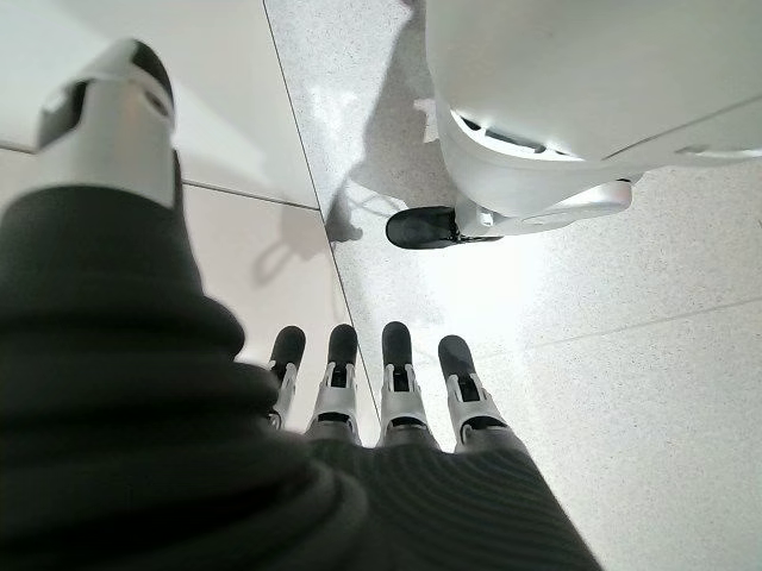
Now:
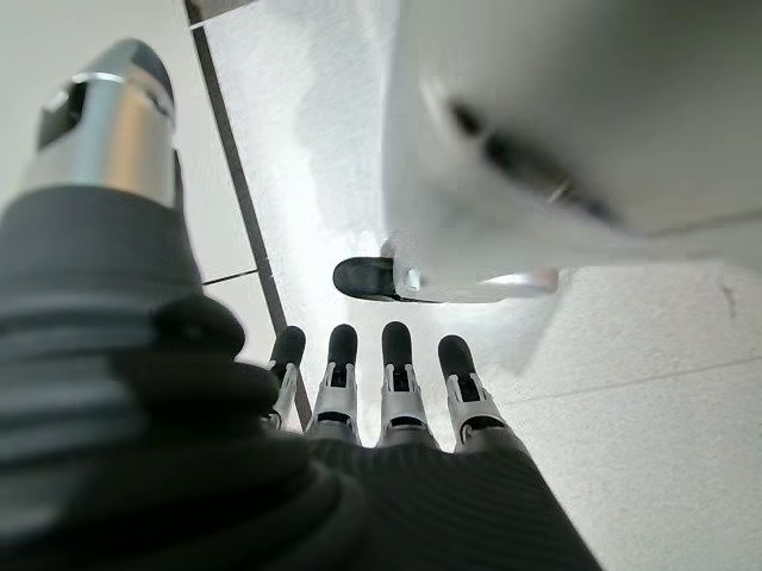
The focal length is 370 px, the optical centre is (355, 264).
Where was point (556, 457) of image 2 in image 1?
[603, 392]
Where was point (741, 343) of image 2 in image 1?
out of view
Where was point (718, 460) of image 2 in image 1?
[757, 391]
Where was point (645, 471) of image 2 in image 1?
[689, 403]
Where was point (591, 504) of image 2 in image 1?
[636, 437]
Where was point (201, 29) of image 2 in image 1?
out of view
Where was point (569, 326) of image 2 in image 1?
[616, 265]
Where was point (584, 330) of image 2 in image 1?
[629, 268]
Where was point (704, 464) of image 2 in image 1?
[744, 395]
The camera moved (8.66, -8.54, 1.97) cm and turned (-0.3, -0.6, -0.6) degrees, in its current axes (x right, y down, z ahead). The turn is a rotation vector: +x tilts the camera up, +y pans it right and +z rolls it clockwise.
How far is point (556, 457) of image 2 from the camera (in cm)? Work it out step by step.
Same point in image 1: (603, 392)
Lens distortion: too large to triangulate
Depth ~ 55.9 cm
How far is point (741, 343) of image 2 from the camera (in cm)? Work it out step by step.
Same point in image 1: out of view, so can't triangulate
Depth ~ 52.4 cm
